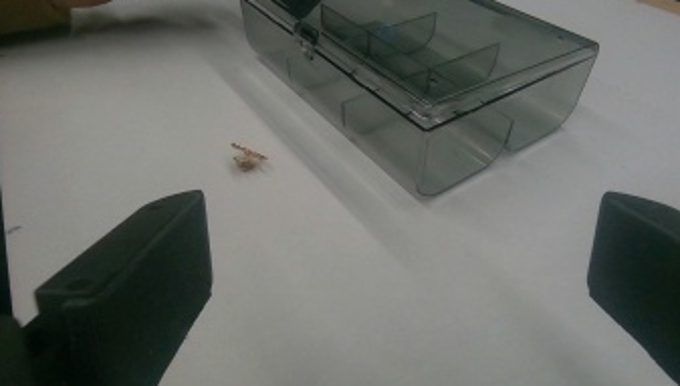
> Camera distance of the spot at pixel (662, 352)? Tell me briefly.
I'd say 76 mm.
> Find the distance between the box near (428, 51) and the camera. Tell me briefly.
Depth: 313 mm.
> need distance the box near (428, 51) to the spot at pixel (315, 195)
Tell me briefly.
Roughly 162 mm.
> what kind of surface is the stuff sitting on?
A plain white tabletop
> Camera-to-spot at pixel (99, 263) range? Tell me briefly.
Maybe 66 mm.
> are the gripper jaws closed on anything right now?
No, the jaws are open with nothing between their tips.
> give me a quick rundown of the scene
A transparent grey compartment case sits toward the top right on a white surface, with a tiny gold-brown object lying to its left. Two dark gripper jaws show at the lower left and right edges. Part of something brownish is also visible in the top left corner.
